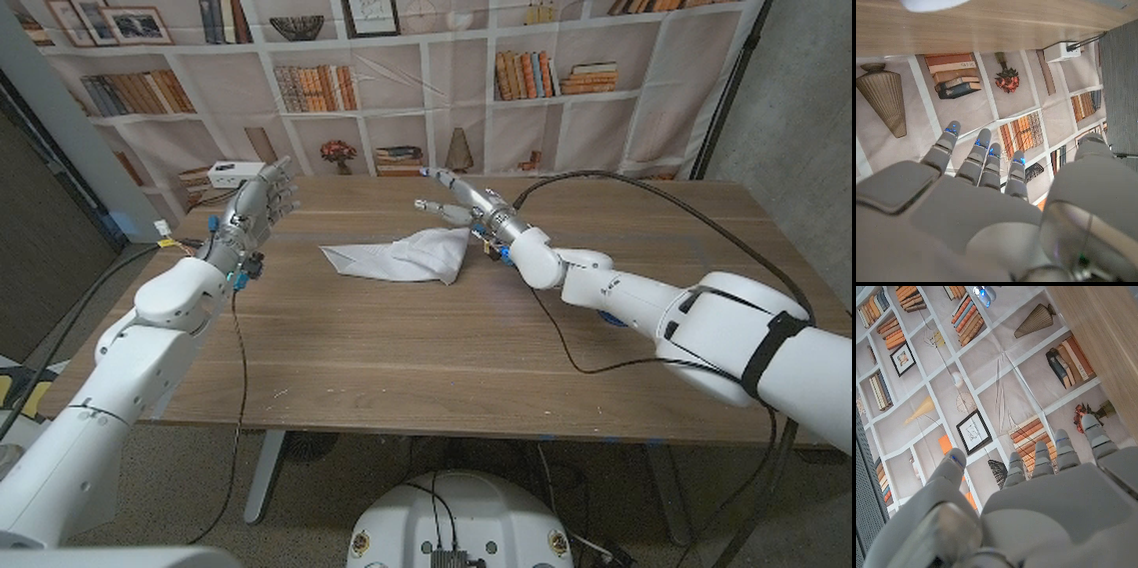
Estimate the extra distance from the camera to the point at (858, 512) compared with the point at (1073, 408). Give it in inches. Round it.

27 inches

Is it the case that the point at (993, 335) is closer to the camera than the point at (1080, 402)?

No

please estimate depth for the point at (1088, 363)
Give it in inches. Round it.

20 inches

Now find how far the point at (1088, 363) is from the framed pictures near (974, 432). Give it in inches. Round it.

15 inches

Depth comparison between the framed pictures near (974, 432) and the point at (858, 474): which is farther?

The point at (858, 474)

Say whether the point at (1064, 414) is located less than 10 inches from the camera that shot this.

No

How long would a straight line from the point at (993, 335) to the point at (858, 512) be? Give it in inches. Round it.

53 inches

